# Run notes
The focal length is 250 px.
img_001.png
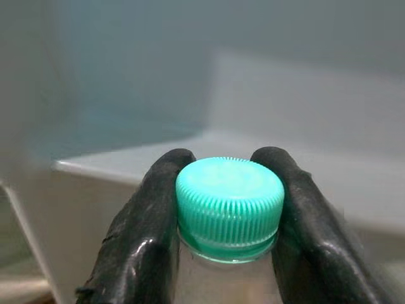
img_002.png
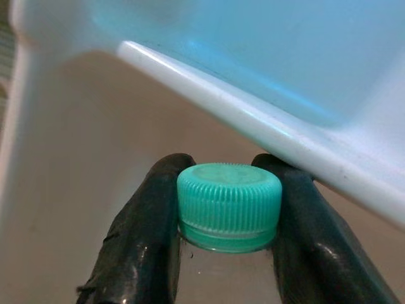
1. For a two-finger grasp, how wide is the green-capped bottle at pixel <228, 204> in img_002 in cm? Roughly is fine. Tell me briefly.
Measured across, the green-capped bottle at pixel <228, 204> in img_002 comes to 3 centimetres.
